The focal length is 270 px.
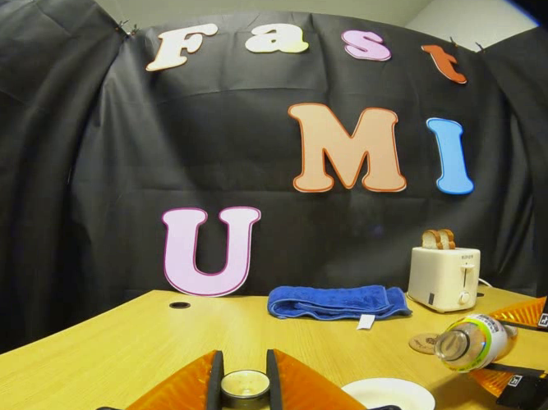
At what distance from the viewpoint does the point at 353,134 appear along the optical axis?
0.763 metres

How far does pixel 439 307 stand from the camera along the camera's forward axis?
1.560 feet

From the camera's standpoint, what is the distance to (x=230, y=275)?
2.266ft

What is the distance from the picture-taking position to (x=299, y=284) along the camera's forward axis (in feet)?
2.314

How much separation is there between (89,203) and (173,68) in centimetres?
66.8

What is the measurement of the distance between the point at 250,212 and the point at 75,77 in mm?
767

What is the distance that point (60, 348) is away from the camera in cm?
22.1

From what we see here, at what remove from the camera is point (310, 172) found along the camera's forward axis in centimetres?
74.2

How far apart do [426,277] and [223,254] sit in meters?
0.561

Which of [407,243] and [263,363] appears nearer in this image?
[263,363]

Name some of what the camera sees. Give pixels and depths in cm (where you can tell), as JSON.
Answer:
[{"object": "water bottle", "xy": [473, 343]}, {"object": "teacup lid", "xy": [246, 388], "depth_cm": 10.1}]

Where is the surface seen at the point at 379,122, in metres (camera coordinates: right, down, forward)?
(0.344, -0.309, 0.770)

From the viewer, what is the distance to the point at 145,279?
2.209ft

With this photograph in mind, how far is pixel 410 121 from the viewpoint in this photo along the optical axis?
30.53 inches

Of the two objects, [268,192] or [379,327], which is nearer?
[379,327]

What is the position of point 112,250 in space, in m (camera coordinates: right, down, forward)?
(-0.452, 0.137, 0.630)

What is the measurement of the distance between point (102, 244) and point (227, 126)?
1.800ft

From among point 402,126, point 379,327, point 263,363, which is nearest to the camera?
point 263,363
